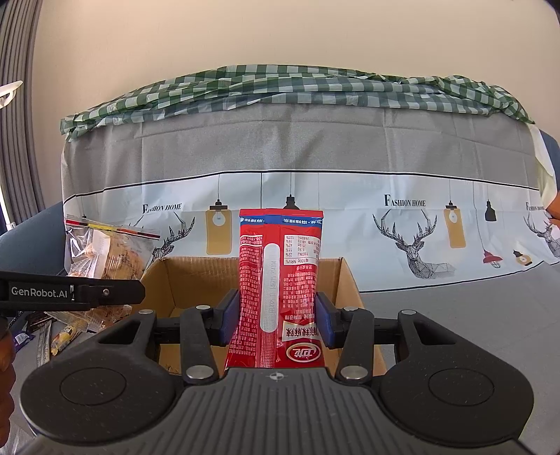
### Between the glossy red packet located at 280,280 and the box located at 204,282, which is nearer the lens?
glossy red packet

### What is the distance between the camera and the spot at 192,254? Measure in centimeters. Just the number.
60.4

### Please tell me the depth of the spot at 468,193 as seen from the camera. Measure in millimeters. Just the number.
602

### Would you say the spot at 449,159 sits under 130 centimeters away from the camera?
Yes.

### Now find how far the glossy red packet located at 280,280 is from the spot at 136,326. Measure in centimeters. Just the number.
8.6

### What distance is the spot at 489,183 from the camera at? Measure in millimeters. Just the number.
600

